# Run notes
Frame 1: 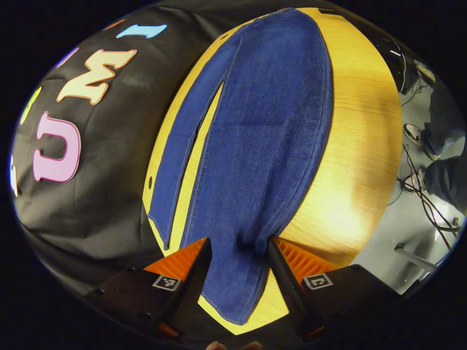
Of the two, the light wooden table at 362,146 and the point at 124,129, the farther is the point at 124,129.
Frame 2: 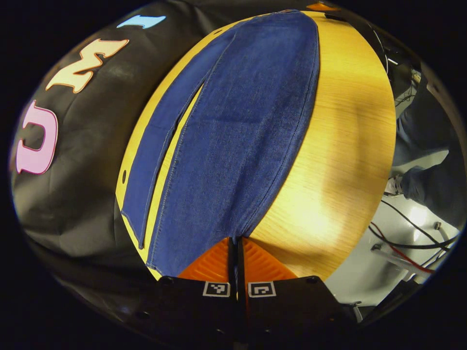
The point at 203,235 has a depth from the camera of 170 millimetres.
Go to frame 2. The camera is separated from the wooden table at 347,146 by 98 millimetres.
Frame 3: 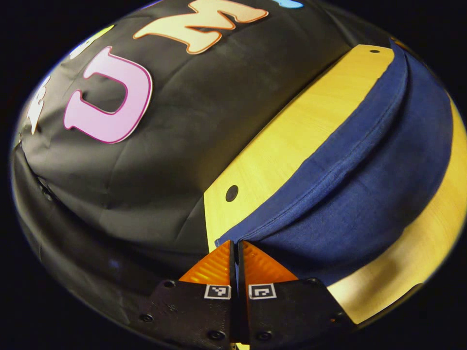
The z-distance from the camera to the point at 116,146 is 360 millimetres.
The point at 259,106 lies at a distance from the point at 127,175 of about 477 millimetres.
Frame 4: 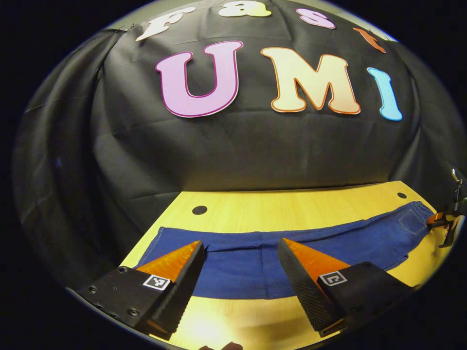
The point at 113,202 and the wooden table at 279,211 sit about 775 millimetres from each other.
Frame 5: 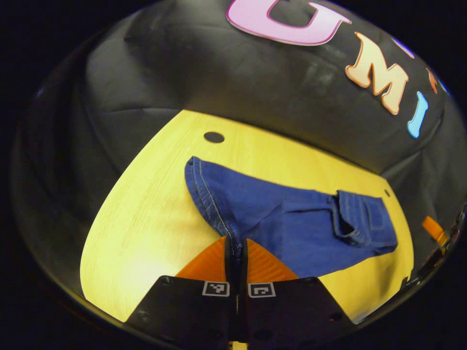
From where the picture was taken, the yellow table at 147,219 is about 188 millimetres away.
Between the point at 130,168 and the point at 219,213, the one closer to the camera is the point at 219,213.
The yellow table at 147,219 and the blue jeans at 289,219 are 218 millimetres apart.
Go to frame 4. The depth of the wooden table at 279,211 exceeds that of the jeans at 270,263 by 196 millimetres.
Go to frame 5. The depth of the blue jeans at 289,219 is 235 millimetres.
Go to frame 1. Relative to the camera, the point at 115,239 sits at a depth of 546 millimetres.
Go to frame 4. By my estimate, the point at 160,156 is 549 millimetres from the camera.
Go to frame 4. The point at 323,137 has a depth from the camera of 441 millimetres.
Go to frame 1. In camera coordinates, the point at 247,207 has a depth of 158 millimetres.
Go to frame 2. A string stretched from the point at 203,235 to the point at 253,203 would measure 82 millimetres.
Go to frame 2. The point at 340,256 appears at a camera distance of 85 millimetres.
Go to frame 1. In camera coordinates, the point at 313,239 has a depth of 105 millimetres.
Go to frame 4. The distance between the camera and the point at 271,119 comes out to 437 millimetres.
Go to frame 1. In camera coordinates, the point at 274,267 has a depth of 98 millimetres.
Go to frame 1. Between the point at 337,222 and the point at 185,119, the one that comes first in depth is the point at 337,222.
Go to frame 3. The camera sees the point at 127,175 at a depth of 424 millimetres.
